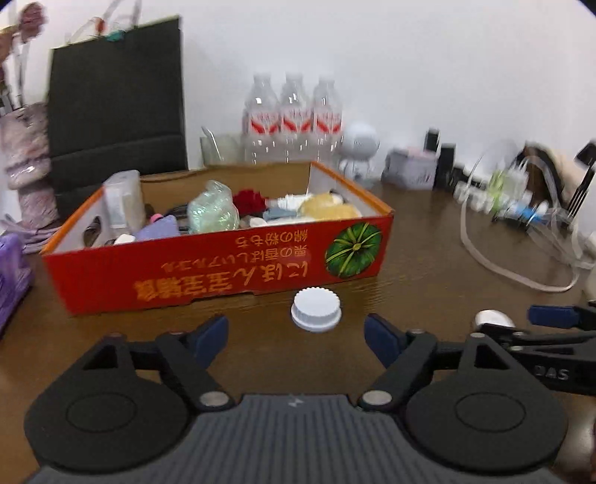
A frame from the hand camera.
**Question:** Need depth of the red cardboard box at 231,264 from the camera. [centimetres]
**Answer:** 22.2 centimetres

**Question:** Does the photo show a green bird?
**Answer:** no

